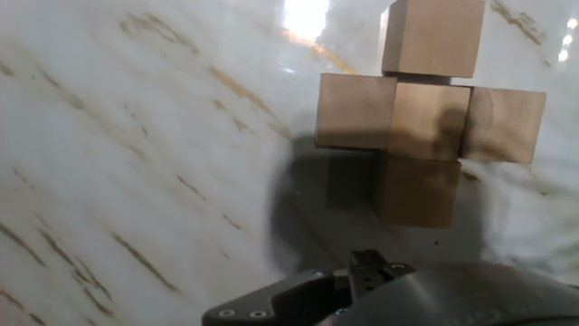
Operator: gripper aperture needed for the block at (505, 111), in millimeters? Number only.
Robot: 57
